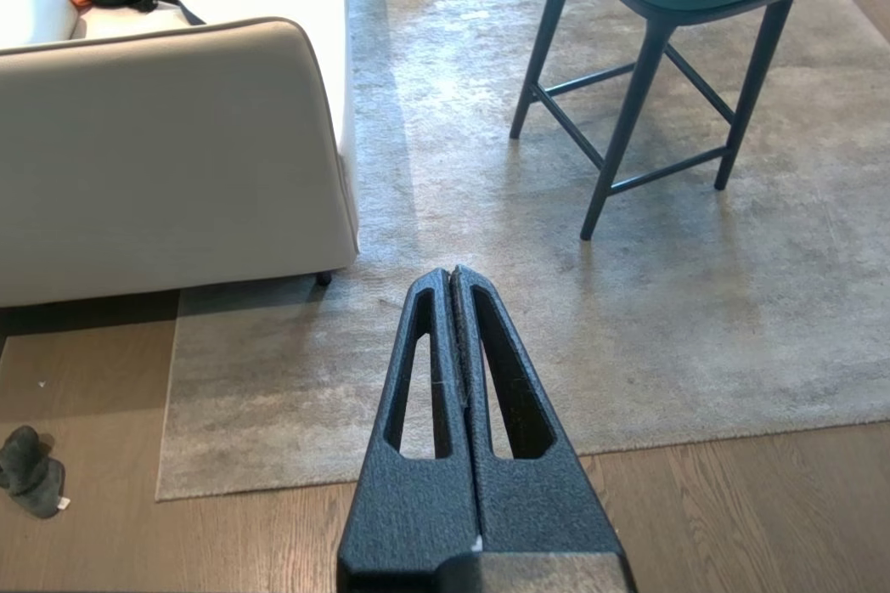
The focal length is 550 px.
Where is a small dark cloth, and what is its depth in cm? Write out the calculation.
Position in the image: (28, 474)
Endpoints: (4, 445), (58, 500)
Apparent size = √((58 − 4)² + (500 − 445)²) = 77 px
Real size ≈ 14.4 cm
Distance = focal length × real size ÷ apparent size = 550 × 14.4 ÷ 77 = 102.9 cm
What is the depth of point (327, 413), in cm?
110.5
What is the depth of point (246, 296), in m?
1.246
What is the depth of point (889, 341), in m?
1.130
